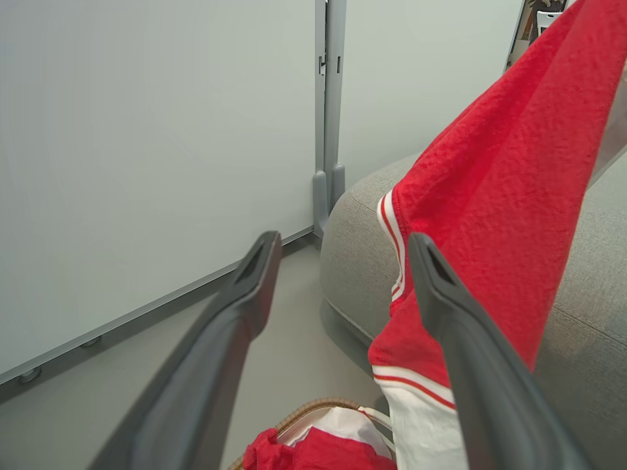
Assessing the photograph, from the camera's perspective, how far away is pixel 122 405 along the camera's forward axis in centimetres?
56.7

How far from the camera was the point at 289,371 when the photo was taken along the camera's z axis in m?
0.62

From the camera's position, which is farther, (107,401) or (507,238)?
(107,401)

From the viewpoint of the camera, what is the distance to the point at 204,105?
556 millimetres

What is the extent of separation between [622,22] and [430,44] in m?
0.88

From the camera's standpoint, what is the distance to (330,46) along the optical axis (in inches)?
26.62

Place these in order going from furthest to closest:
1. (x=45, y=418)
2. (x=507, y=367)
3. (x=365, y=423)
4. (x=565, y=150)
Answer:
(x=45, y=418) > (x=365, y=423) > (x=565, y=150) > (x=507, y=367)

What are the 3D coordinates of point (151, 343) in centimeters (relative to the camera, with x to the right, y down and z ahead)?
(-33.0, 22.2, 67.0)

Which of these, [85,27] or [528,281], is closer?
[528,281]

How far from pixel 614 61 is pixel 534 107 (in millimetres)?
41

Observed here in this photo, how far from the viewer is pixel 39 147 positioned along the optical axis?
17.12 inches

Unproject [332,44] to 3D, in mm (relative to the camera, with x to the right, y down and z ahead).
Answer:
(41, -419, 676)

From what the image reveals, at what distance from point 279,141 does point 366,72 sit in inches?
11.70

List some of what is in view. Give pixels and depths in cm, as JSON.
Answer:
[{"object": "hanging garment", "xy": [505, 196], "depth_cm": 17.6}]

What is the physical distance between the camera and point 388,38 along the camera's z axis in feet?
2.51

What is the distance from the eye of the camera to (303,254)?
2.968ft

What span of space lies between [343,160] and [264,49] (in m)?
0.36

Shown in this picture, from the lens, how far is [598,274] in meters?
0.32
